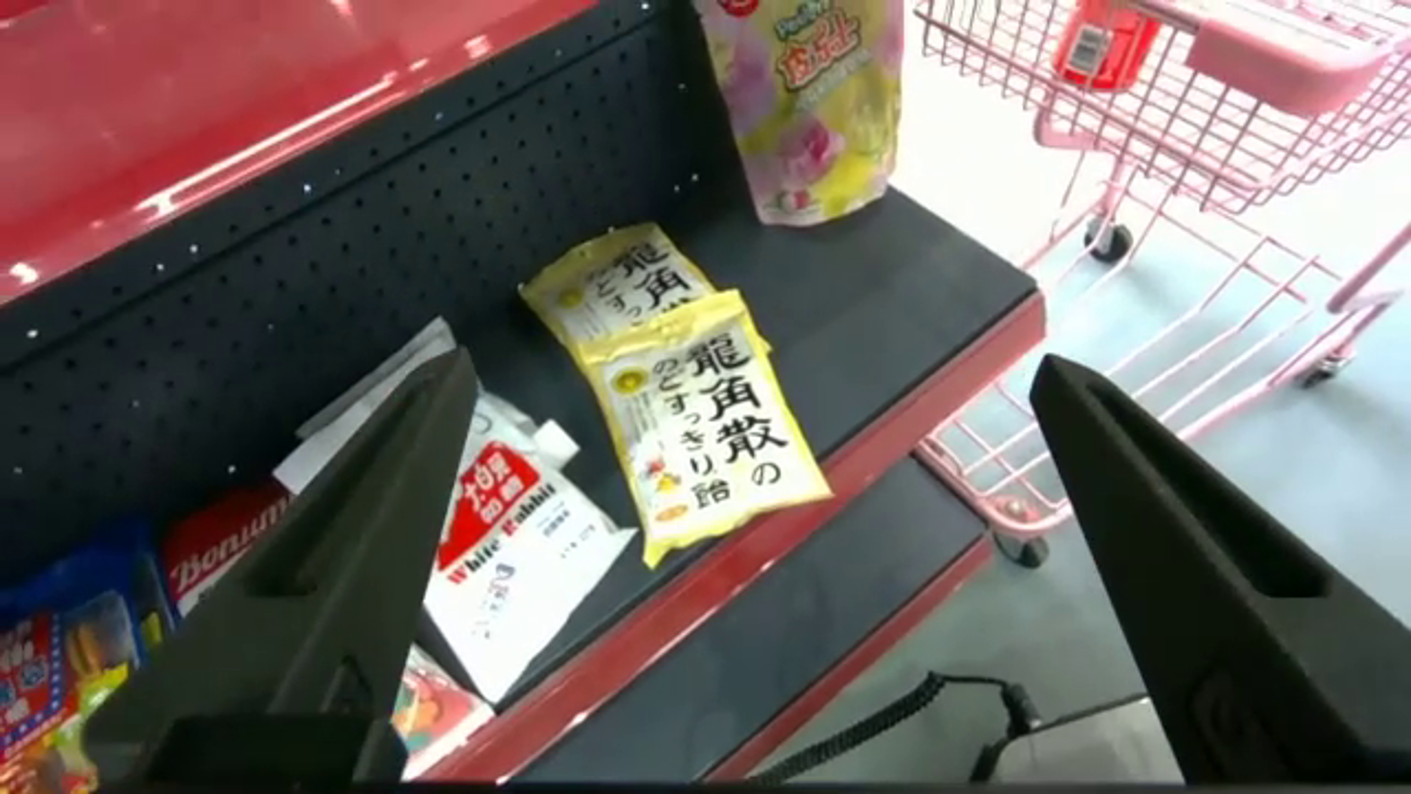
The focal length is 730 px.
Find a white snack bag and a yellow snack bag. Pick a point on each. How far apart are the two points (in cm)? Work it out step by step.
White snack bag: at (532, 541), depth ≈ 48.2 cm
Yellow snack bag: at (625, 276), depth ≈ 61.1 cm
Gap in the image plane ≈ 20.4 cm
Depth gap = 61.1 - 48.2 = 12.9 cm
Distance = sqrt(gap in the image plane^2 + depth gap^2) = sqrt(20.4^2 + 12.9^2) = 24.1 cm
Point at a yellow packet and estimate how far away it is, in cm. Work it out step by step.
Location: (708, 440)
Opposite edges: (618, 455), (779, 391)
Span in the image = sqrt((779 - 618)^2 + (455 - 391)^2) = 173 px
True span ≈ 12.5 cm
Depth = focal length * true span / span in the image = 730 * 12.5 / 173 = 52.7 cm
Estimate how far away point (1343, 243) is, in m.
1.22
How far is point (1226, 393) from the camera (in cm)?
104.8
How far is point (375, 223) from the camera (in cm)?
51.9
